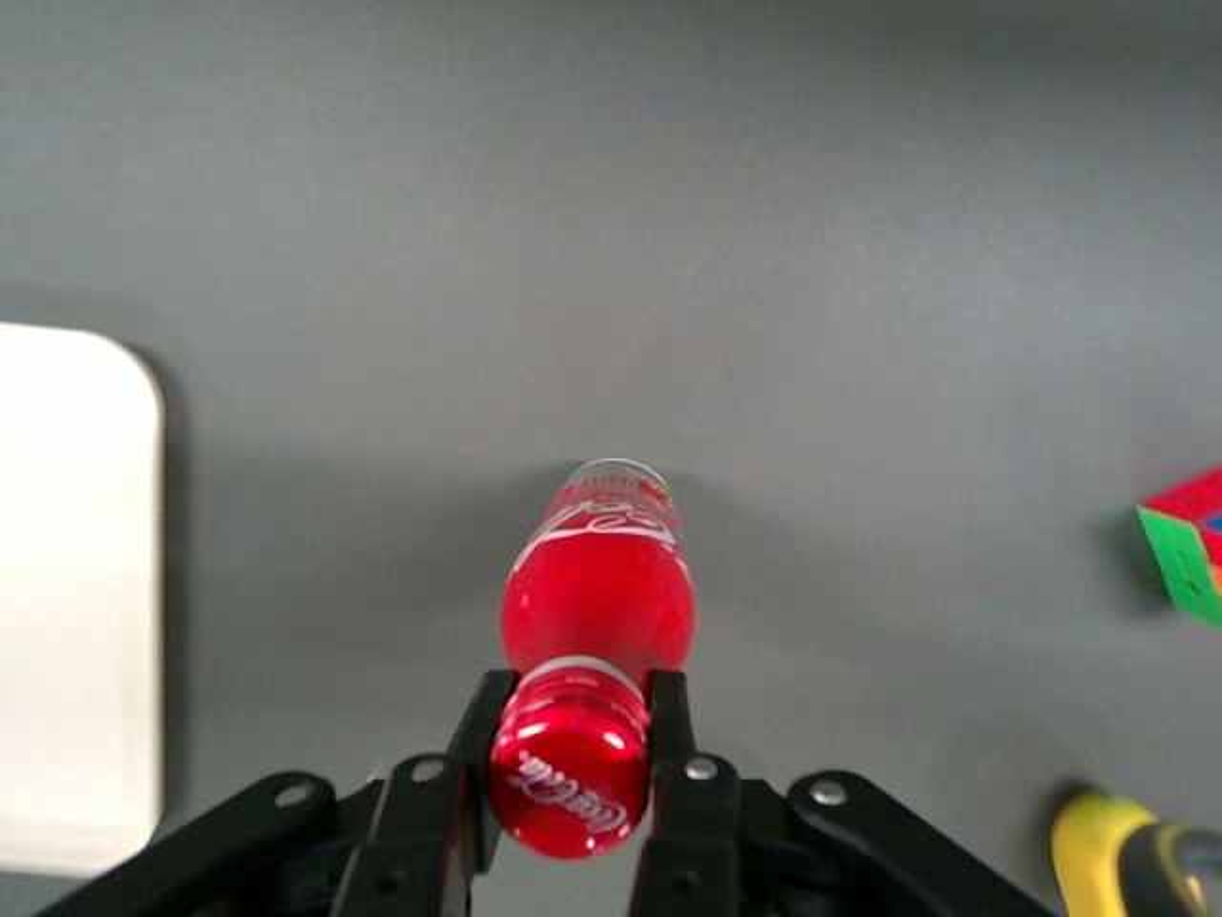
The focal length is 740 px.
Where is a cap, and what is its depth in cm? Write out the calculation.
Position in the image: (569, 749)
Edge pixels: (568, 665), (568, 858)
Apparent size = 858 - 665 = 193 px
Physical size ≈ 3.3 cm
Distance from the camera = focal length · physical size / apparent size = 740 · 3.3 / 193 = 12.7 cm
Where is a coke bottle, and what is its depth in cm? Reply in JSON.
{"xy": [596, 610], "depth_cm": 16.6}
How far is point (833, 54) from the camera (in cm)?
29.9
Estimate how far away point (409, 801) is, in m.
0.101
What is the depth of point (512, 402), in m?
0.322
